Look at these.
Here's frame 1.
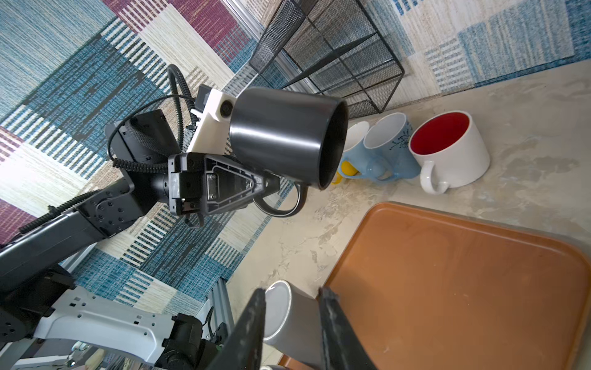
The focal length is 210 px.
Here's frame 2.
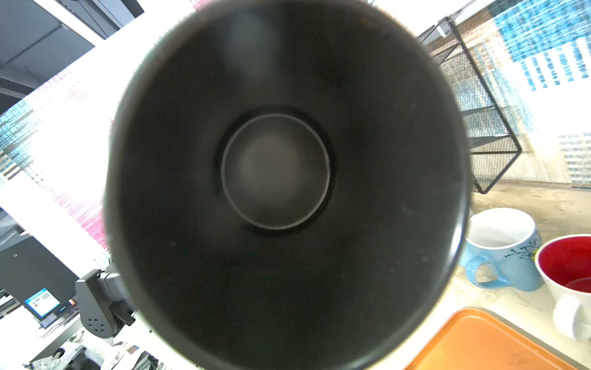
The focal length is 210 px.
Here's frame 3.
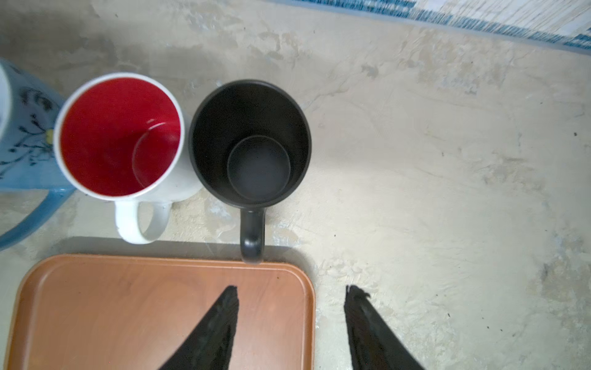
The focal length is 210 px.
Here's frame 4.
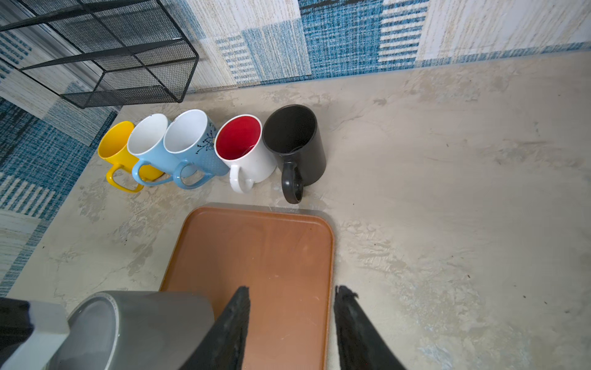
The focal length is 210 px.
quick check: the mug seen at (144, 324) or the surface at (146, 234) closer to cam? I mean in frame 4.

The closer one is the mug seen at (144, 324).

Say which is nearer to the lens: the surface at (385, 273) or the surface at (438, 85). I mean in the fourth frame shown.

The surface at (385, 273) is closest.

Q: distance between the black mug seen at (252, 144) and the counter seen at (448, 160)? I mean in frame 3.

238 millimetres

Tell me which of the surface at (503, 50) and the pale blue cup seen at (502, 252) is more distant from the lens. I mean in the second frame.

The surface at (503, 50) sits farther back.

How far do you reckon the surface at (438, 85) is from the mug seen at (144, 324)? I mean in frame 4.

Straight line: 511 millimetres.

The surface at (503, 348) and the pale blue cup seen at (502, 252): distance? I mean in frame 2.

approx 125 millimetres

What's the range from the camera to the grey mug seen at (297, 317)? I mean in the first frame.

The grey mug seen at (297, 317) sits about 275 millimetres away.

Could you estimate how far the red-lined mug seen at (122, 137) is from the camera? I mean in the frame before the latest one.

Around 185 millimetres.

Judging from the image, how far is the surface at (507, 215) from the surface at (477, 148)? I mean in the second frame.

It comes to 235 millimetres.

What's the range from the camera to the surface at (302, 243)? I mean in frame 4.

That's 311 millimetres.

